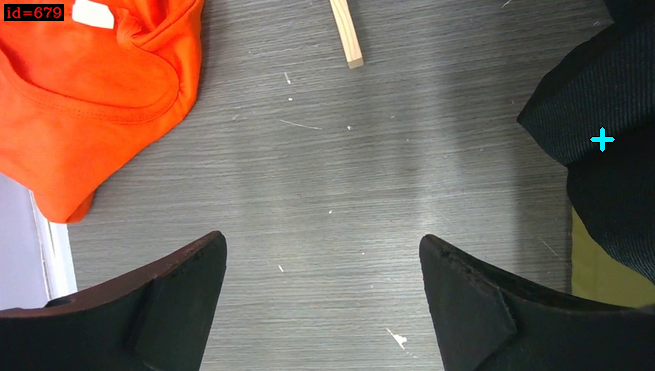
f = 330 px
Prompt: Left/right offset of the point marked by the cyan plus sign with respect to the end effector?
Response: right 9.7 cm

